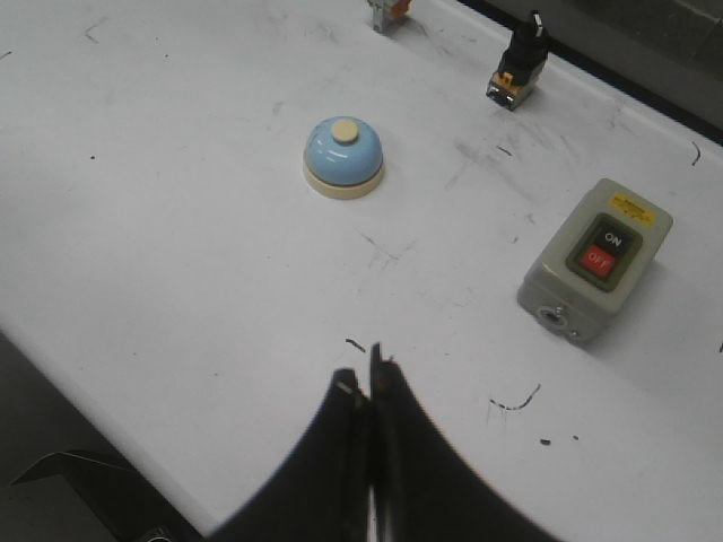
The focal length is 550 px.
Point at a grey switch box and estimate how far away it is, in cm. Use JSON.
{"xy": [576, 288], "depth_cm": 33.9}
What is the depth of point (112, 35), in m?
0.489
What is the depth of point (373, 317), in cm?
37.4
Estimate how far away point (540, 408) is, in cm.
35.2
